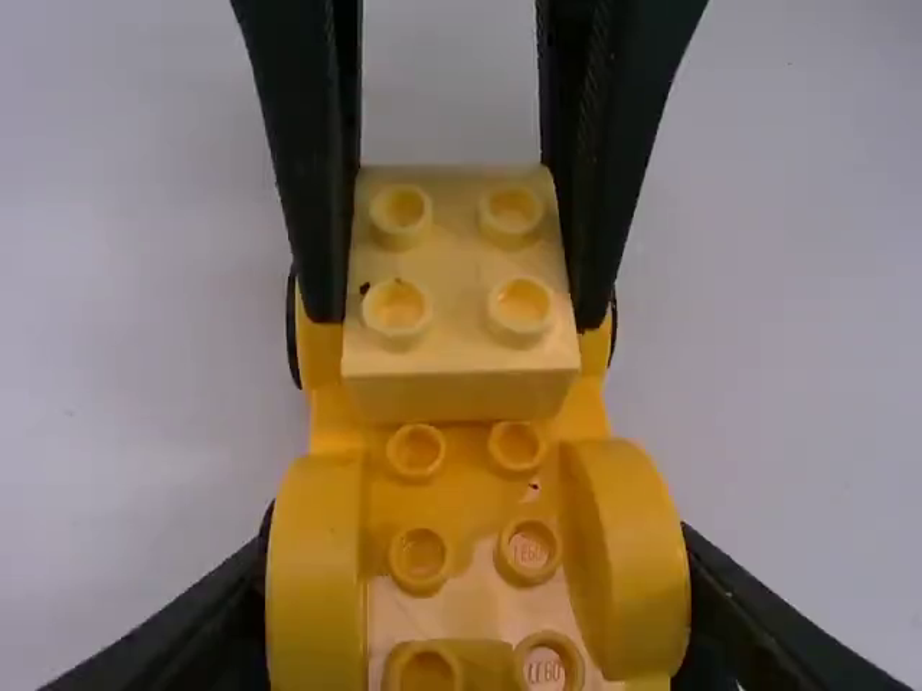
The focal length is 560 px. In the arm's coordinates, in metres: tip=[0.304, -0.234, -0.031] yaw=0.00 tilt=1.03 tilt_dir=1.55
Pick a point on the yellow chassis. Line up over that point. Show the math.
Yellow chassis: pixel (467, 497)
Spot straight below the gripper: (476, 554)
Error right in the image ≈ -0.002 m
Error up in the image ≈ 0.005 m
Image right, in the arm's axes = (cos(yaw), sin(yaw)) = (cos(0.00), sin(0.00)) = (1.000, 0.000)
Image up, in the arm's axes = (-sin(yaw), cos(yaw)) = (0.000, 1.000)
Move = error right × image right + error up × image up = -0.002 × (1.000, 0.000) + 0.005 × (0.000, 1.000) = (-0.002, 0.005) m
Goal = tip + move = (0.304, -0.234) + (-0.002, 0.005) = (0.302, -0.229) m
Length of the move = √((-0.002)² + 0.005²) = 0.005 m
Lined up before the move (within 0.02 m)? 0.005 < 0.02, so yes
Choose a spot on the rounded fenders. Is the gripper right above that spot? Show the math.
Rounded fenders: pixel (627, 563)
Spot straight below the gripper: (476, 554)
Error right in the image ≈ 0.018 m
Error up in the image ≈ -0.007 m
Image right, in the arm's axes = (cos(yaw), sin(yaw)) = (cos(0.00), sin(0.00)) = (1.000, 0.000)
Image up, in the arm's axes = (-sin(yaw), cos(yaw)) = (0.000, 1.000)
Move = error right × image right + error up × image up = 0.018 × (1.000, 0.000) + (-0.007) × (0.000, 1.000) = (0.018, -0.007) m
Goal = tip + move = (0.304, -0.234) + (0.018, -0.007) = (0.322, -0.241) m
Length of the move = √(0.018² + (-0.007)²) = 0.019 m
Lined up (within 0.02 m)? 0.019 < 0.02, so yes
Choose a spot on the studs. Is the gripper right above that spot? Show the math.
Studs: pixel (418, 451)
Spot straight below the gripper: (476, 554)
Error right in the image ≈ -0.009 m
Error up in the image ≈ 0.011 m
Image right, in the arm's axes = (cos(yaw), sin(yaw)) = (cos(0.00), sin(0.00)) = (1.000, 0.000)
Image up, in the arm's axes = (-sin(yaw), cos(yaw)) = (0.000, 1.000)
Move = error right × image right + error up × image up = -0.009 × (1.000, 0.000) + 0.011 × (0.000, 1.000) = (-0.009, 0.011) m
Goal = tip + move = (0.304, -0.234) + (-0.009, 0.011) = (0.295, -0.223) m
Length of the move = √((-0.009)² + 0.011²) = 0.014 m
Lined up (within 0.02 m)? 0.014 < 0.02, so yes
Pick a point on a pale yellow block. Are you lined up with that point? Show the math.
Pale yellow block: pixel (460, 267)
Spot straight below the gripper: (476, 554)
Error right in the image ≈ -0.003 m
Error up in the image ≈ 0.032 m
Image right, in the arm's axes = (cos(yaw), sin(yaw)) = (cos(0.00), sin(0.00)) = (1.000, 0.000)
Image up, in the arm's axes = (-sin(yaw), cos(yaw)) = (0.000, 1.000)
Move = error right × image right + error up × image up = -0.003 × (1.000, 0.000) + 0.032 × (0.000, 1.000) = (-0.003, 0.032) m
Goal = tip + move = (0.304, -0.234) + (-0.003, 0.032) = (0.301, -0.202) m
Length of the move = √((-0.003)² + 0.032²) = 0.032 m
Lined up (within 0.02 m)? 0.032 ≥ 0.02, so no
